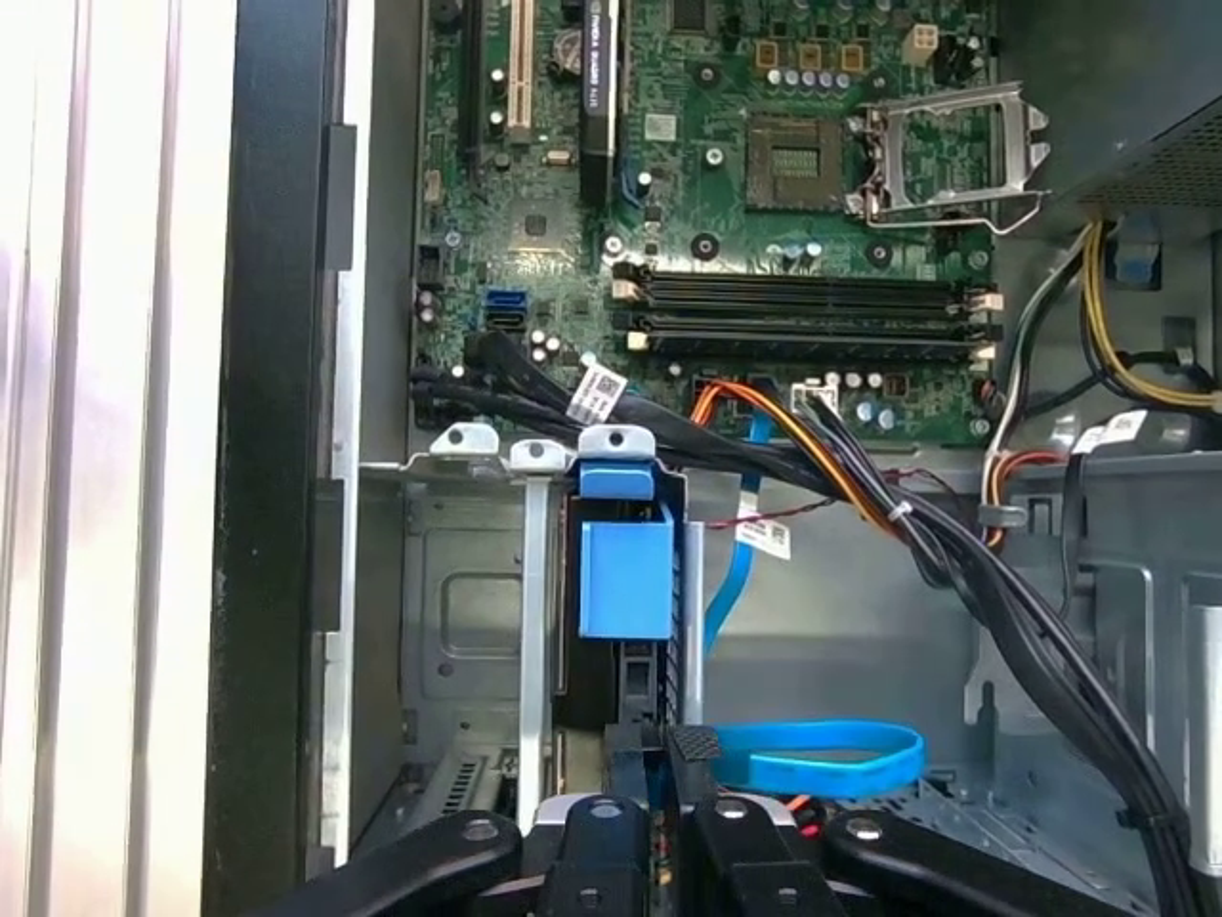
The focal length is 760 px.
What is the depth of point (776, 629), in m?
0.33
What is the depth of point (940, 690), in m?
0.33
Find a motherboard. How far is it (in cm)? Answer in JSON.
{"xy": [646, 167], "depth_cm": 31.9}
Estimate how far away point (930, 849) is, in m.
0.11
